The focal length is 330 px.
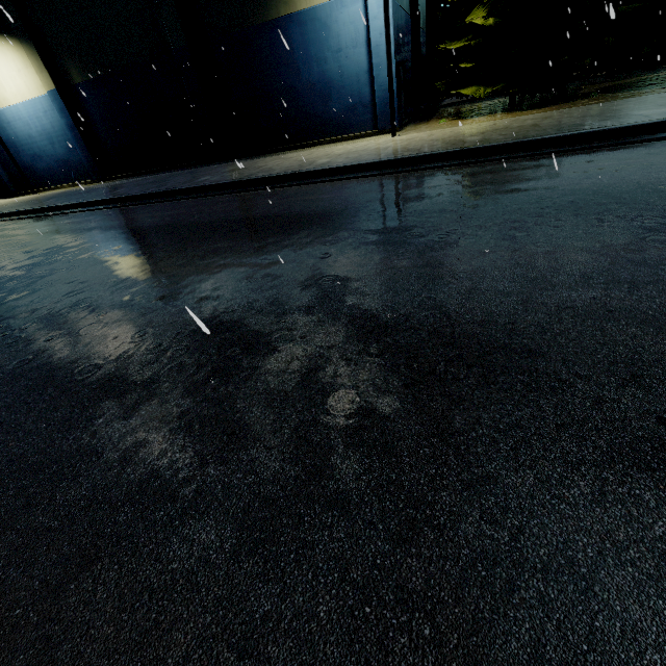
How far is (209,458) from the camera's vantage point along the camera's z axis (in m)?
2.06

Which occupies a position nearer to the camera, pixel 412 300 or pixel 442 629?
pixel 442 629

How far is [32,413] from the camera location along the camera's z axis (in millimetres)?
2750

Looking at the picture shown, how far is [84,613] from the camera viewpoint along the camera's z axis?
1479 mm

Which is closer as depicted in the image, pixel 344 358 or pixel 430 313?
pixel 344 358

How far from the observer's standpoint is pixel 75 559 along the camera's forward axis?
1687 millimetres

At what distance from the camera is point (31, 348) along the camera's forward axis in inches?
148

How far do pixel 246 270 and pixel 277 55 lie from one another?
1692cm

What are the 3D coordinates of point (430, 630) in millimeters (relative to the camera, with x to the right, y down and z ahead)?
(362, 1104, 1237)

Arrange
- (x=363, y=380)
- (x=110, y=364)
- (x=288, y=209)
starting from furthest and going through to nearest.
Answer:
1. (x=288, y=209)
2. (x=110, y=364)
3. (x=363, y=380)

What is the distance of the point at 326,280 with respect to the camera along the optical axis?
389 cm

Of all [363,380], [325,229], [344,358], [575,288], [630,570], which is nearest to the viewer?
[630,570]

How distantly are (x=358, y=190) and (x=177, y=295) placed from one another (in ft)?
16.0

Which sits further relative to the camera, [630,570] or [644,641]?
[630,570]

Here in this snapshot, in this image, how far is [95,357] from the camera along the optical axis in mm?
3336

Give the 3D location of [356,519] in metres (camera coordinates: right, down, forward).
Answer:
(0.11, 0.90, 1.61)

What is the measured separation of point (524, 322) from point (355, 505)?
1.95m

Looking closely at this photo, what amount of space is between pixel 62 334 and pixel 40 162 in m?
29.9

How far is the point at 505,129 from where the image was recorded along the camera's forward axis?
30.9ft

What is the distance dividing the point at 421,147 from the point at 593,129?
392 cm

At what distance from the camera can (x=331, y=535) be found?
157 centimetres

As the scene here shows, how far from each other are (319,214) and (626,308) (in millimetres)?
4976

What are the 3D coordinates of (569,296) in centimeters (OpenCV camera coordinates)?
(200, -31, 281)
